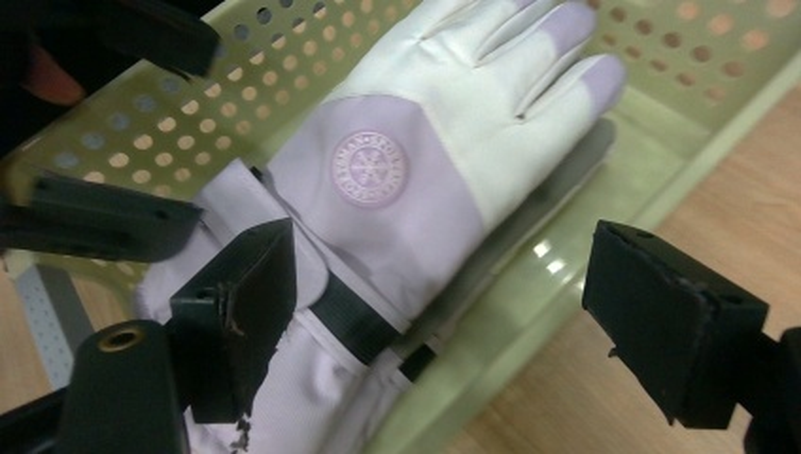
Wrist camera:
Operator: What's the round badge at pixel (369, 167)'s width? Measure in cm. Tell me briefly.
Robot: About 2.8 centimetres, judging by the image.
